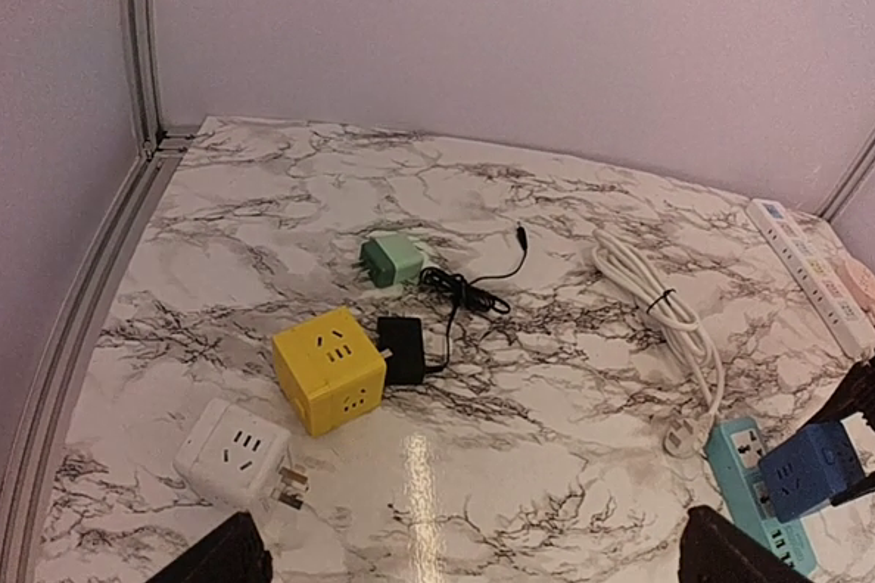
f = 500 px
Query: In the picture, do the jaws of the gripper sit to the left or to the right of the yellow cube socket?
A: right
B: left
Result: A
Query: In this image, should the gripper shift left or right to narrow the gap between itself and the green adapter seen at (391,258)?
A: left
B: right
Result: A
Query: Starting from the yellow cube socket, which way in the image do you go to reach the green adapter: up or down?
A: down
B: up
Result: B
